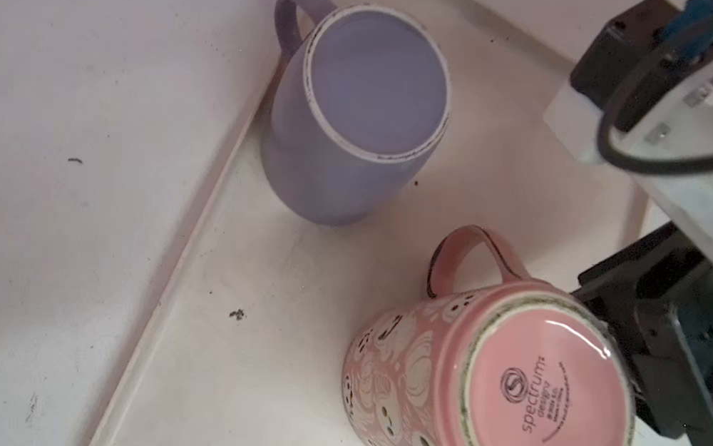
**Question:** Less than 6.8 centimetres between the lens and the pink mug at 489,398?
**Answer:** nope

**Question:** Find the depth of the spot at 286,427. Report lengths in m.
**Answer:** about 0.261 metres

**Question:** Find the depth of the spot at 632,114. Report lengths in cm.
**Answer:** about 19.0 centimetres

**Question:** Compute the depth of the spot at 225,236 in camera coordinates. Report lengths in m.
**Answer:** about 0.274 metres

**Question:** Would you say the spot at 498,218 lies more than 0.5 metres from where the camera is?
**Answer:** nope

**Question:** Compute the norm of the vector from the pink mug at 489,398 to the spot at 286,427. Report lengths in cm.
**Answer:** about 13.5 centimetres

